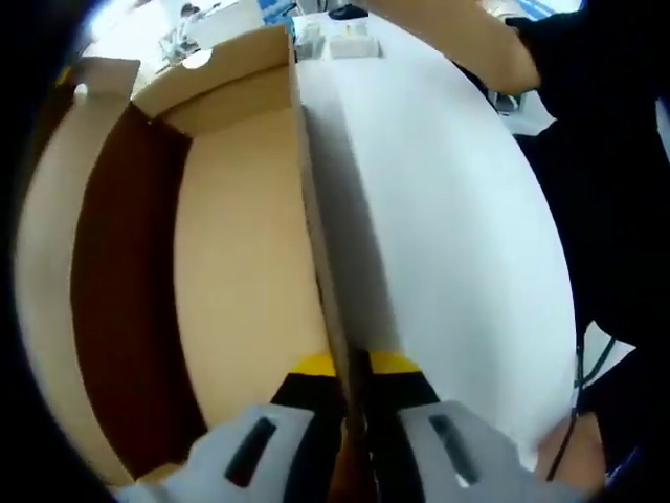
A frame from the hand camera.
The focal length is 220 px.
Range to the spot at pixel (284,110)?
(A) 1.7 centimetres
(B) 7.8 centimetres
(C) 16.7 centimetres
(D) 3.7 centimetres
(C)
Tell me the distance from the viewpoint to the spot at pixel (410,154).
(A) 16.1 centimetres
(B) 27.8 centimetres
(A)
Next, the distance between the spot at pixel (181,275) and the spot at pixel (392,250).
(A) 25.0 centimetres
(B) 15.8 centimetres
(B)
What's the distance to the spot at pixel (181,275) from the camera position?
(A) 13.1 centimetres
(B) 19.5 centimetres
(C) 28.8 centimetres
(A)
